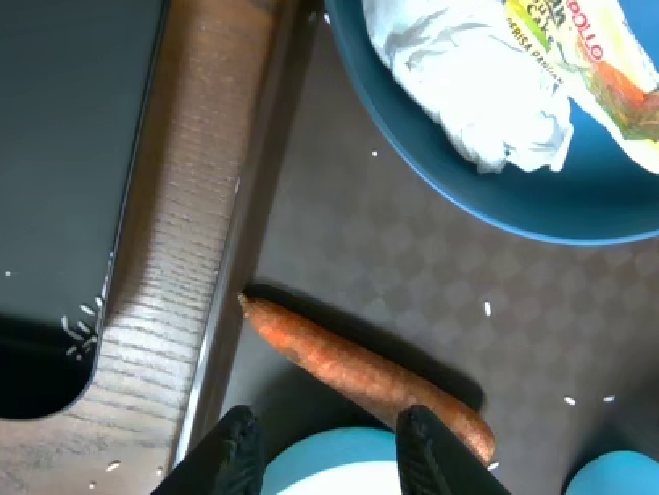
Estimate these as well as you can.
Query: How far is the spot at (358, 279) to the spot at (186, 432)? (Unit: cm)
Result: That's roughly 10.2 cm.
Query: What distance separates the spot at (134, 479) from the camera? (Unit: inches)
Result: 9.3 in from the camera.
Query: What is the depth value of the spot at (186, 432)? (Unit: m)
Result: Estimated at 0.231 m.
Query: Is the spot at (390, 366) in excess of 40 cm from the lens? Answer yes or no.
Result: no
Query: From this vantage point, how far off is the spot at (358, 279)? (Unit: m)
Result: I'd estimate 0.229 m.
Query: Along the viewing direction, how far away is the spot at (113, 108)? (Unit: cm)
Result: That's 20.0 cm.
